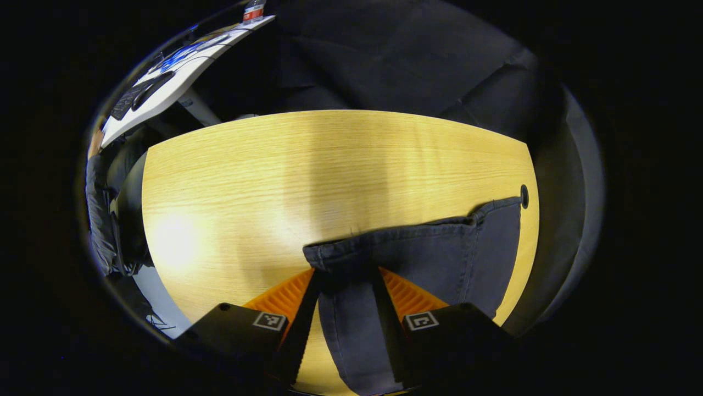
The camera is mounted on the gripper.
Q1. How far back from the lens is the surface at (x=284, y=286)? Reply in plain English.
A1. Approximately 10.5 centimetres.

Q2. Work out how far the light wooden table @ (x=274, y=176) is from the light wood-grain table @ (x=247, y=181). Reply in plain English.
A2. Roughly 2.8 centimetres.

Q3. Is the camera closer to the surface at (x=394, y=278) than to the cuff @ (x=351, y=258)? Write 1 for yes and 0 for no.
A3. 1

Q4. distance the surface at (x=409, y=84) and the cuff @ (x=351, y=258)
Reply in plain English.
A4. Looks like 60.7 centimetres.

